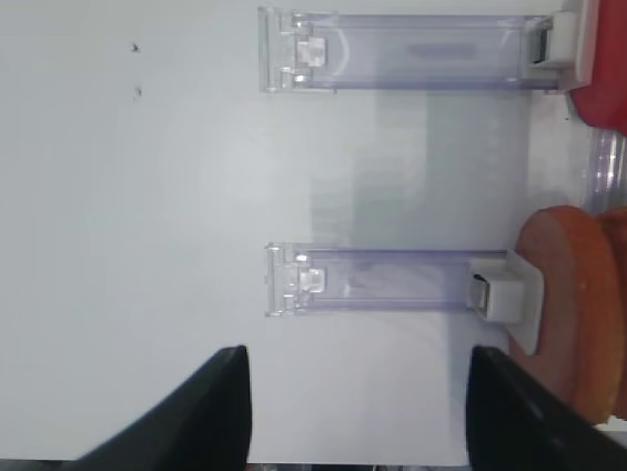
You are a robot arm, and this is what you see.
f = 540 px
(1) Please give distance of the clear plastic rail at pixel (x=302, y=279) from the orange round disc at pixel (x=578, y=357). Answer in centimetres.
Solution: 14.6 cm
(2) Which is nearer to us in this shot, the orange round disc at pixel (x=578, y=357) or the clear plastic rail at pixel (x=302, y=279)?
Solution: The orange round disc
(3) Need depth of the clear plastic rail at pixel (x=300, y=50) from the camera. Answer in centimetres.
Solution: 26.9 cm
